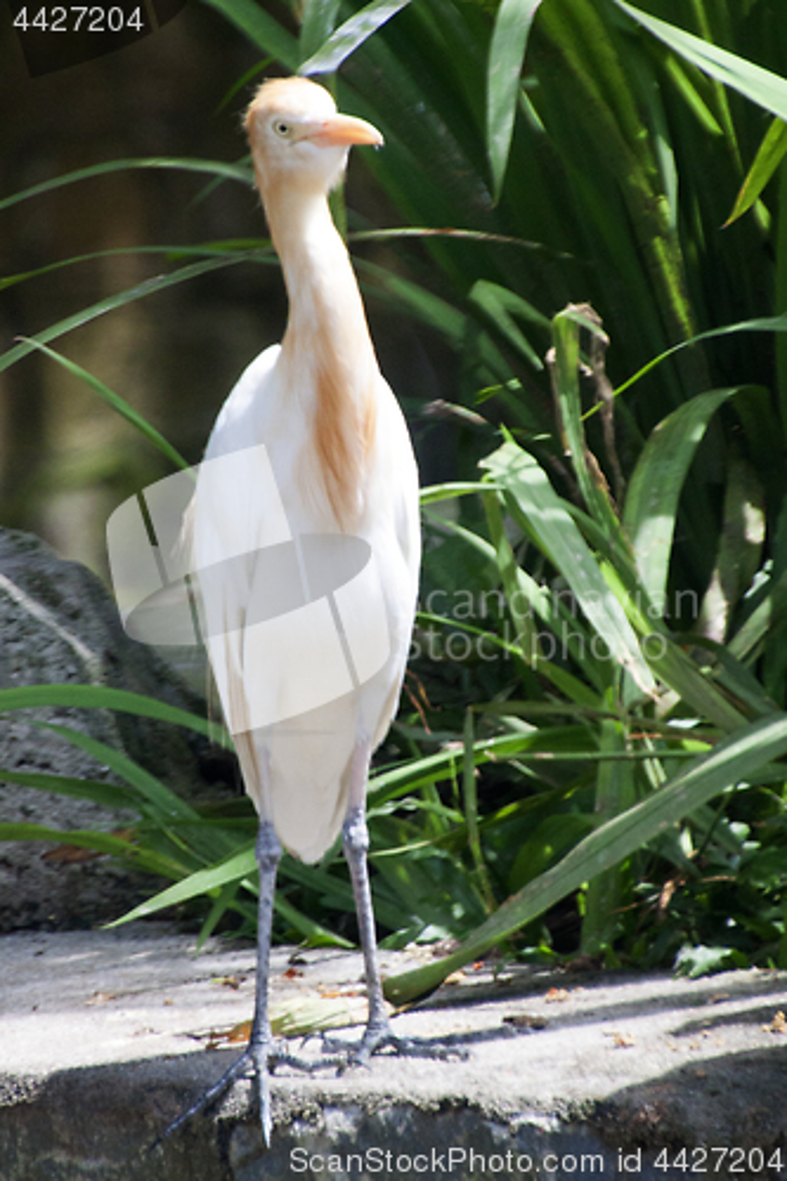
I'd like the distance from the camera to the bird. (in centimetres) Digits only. 71.9
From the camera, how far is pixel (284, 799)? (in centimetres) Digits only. 76.9
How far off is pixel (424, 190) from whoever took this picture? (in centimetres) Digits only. 94.7
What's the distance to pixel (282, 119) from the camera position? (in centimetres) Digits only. 68.8
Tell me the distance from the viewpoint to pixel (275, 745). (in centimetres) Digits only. 75.1
